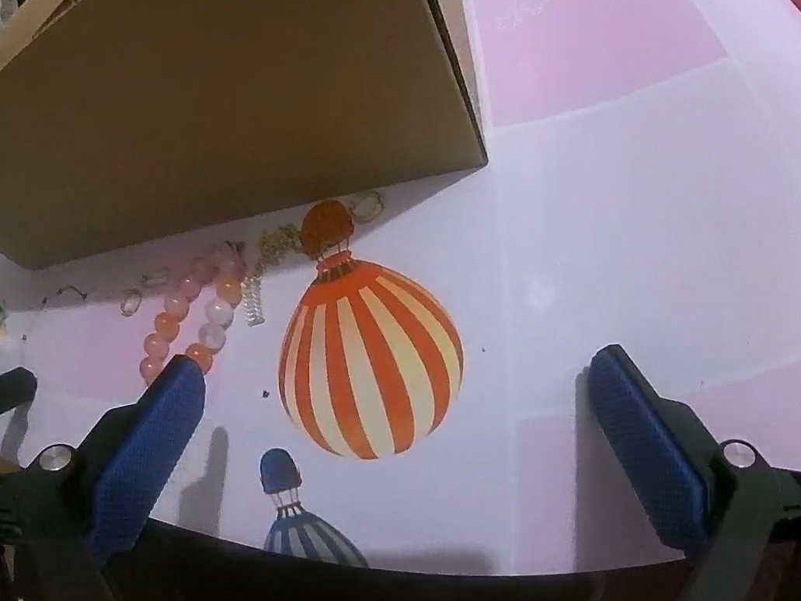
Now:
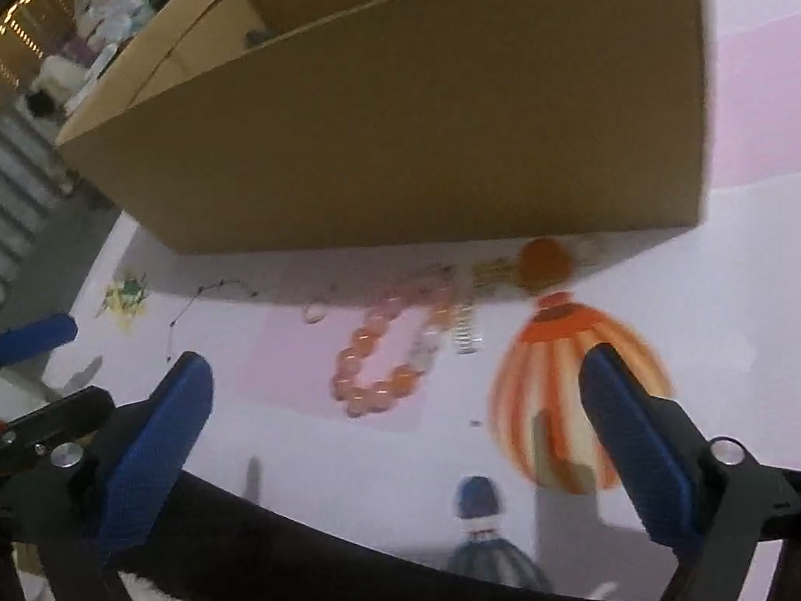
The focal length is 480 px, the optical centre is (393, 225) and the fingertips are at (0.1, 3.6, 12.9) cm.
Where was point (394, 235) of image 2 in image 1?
[188, 217]
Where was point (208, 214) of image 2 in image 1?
[41, 223]
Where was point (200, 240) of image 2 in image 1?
[41, 252]
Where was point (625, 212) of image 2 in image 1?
[403, 161]
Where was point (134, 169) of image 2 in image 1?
out of view
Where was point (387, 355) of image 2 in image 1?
[186, 336]
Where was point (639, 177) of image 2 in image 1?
[406, 118]
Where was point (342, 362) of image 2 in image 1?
[147, 348]
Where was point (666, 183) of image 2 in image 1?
[435, 121]
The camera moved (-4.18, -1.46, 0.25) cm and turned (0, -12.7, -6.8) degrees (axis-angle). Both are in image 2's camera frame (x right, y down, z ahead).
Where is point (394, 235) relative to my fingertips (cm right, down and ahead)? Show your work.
Same point in image 1: (188, 217)
Lens distortion: too large to triangulate
Depth by eye ~ 20.3 cm
Right of the camera = (x - centre x) * depth / focal length = (394 - 393) * 20.3 / 480 = 0.0 cm
Down from the camera = (y - centre y) * depth / focal length = (235 - 225) * 20.3 / 480 = 0.4 cm
From the fingertips = (right, down, depth) - fingertips = (0.0, 0.4, 20.3) - (0.1, 3.6, 12.9) = (-0.1, -3.2, 7.4) cm
Between the fingers? no
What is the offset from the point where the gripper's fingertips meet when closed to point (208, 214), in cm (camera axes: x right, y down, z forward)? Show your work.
Same point in image 1: (41, 223)
Lens distortion: too large to triangulate
Depth by eye ~ 22.8 cm
Right of the camera ~ -9.3 cm
Down from the camera ~ -0.5 cm
From the fingertips = (right, down, depth) - fingertips = (-9.3, -0.5, 22.8) - (0.1, 3.6, 12.9) = (-9.4, -4.1, 9.9) cm
Between the fingers? no
